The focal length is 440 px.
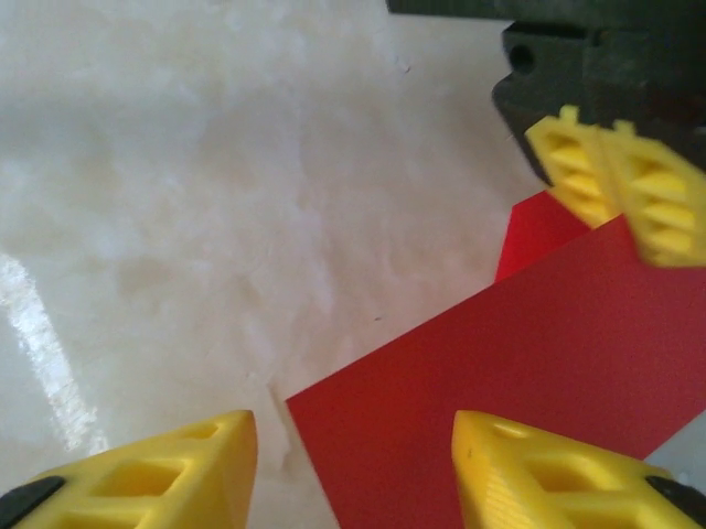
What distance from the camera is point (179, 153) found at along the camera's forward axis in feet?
0.441

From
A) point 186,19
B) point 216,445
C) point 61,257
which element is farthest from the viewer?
point 186,19

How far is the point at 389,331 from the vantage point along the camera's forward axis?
0.138m

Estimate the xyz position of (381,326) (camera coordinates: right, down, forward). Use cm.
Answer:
(0.9, 1.8, 13.8)

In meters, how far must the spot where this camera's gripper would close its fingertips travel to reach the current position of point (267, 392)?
0.042

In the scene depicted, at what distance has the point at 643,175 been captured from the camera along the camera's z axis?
81 mm

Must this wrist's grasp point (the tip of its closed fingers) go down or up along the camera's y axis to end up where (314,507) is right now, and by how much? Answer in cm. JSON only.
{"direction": "down", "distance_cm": 3.3}

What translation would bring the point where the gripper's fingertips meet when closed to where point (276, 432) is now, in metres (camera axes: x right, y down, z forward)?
(-0.023, 0.012, 0.031)

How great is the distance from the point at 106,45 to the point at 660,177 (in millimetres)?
156

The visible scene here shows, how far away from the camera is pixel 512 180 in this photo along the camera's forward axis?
0.526 ft

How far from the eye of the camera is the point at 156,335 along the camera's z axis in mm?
123

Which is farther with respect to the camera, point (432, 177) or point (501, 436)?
point (432, 177)

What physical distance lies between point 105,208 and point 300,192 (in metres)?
0.058

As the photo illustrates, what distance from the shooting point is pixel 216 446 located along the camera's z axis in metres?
0.074

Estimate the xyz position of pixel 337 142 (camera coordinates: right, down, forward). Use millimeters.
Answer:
(-6, -43, 147)

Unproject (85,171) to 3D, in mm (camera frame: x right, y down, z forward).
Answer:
(-79, -29, 127)

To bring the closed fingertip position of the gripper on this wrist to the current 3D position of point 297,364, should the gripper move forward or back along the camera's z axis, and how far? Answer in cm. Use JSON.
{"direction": "forward", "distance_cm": 3.7}

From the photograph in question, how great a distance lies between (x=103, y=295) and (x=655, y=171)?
0.136 m

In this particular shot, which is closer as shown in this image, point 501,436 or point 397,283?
point 501,436

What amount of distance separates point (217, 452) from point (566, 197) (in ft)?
0.326

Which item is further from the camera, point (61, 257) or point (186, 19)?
point (186, 19)

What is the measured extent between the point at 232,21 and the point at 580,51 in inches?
4.83

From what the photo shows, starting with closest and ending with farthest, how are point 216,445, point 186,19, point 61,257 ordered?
point 216,445 → point 61,257 → point 186,19

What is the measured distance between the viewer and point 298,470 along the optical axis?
0.124 metres

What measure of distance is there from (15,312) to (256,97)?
0.095 meters

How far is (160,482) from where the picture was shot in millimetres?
73

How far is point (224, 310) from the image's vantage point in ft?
0.421
